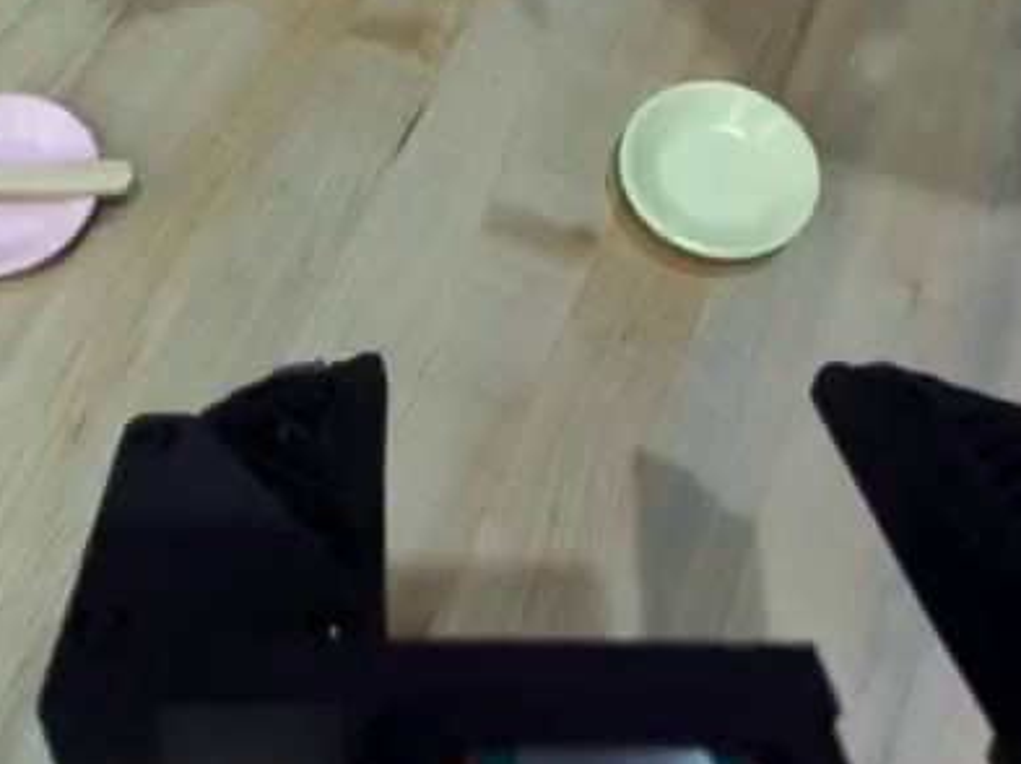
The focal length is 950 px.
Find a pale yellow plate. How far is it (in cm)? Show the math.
Location: (718, 162)
Endpoints: (619, 171), (817, 171)
Apparent span = 817 - 619 = 198 px
True span: about 7.9 cm
Distance = focal length * true span / apparent span = 950 * 7.9 / 198 = 37.9 cm
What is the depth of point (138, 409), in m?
0.35
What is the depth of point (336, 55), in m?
0.41
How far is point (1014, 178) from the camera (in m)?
0.39
